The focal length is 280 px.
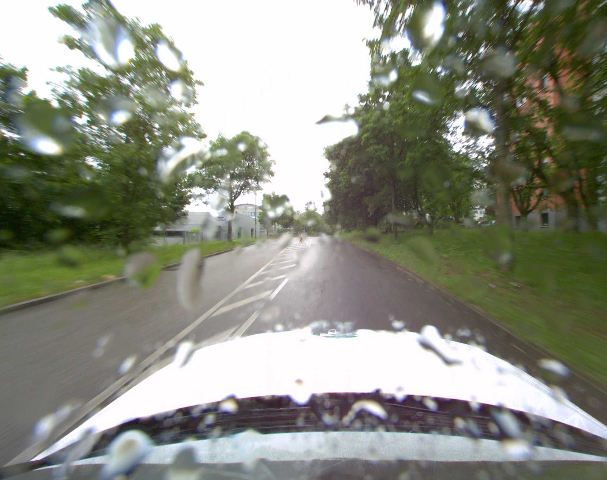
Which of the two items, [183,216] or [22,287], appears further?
[183,216]

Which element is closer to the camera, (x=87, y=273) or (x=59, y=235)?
(x=87, y=273)

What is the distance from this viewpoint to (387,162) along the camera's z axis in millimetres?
14768

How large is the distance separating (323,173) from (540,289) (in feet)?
81.1

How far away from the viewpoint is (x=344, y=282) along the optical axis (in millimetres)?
7258

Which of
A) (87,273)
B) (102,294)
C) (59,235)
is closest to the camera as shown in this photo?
(102,294)

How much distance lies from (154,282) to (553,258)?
10328 millimetres

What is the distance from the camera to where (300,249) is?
18.4 m

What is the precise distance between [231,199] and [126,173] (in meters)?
10.6

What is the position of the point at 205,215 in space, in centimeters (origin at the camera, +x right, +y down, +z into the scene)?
(-1838, -468, 5460)

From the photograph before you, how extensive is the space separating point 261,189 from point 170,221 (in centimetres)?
1137

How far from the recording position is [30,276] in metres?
8.09

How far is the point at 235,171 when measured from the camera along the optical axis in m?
25.3

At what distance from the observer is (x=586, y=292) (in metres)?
4.23

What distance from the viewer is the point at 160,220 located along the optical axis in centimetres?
1495

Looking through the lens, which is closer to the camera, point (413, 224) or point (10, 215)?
point (10, 215)

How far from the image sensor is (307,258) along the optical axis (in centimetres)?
1321

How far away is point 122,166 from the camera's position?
13623 millimetres

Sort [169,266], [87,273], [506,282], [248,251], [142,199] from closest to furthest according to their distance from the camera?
[506,282] → [87,273] → [169,266] → [142,199] → [248,251]

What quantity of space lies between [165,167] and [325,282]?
1144 cm

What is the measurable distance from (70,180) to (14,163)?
279cm

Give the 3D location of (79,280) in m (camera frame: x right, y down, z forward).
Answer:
(-5.94, 1.04, 8.14)

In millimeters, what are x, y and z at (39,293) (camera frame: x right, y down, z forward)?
(-5813, 1137, 6872)
